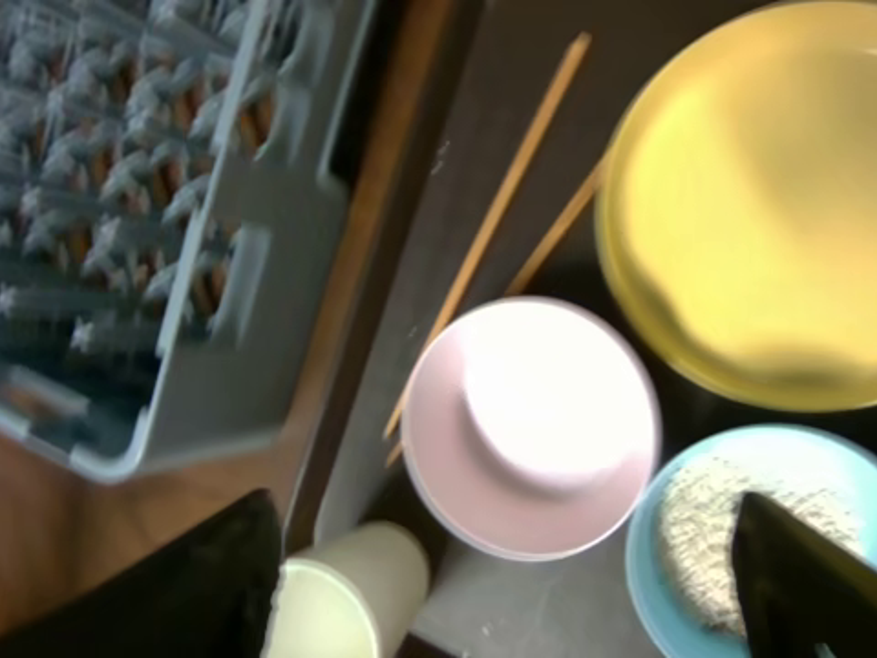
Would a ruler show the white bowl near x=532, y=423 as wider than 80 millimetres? yes
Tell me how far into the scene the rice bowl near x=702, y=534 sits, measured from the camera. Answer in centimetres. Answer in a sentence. The camera is separated from the rice bowl near x=702, y=534 by 28.2 centimetres.
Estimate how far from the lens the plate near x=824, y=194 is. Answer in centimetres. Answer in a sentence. The distance from the camera to the plate near x=824, y=194 is 28.0 centimetres.
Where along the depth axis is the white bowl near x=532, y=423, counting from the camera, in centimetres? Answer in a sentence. The distance from the camera to the white bowl near x=532, y=423 is 31.8 centimetres.
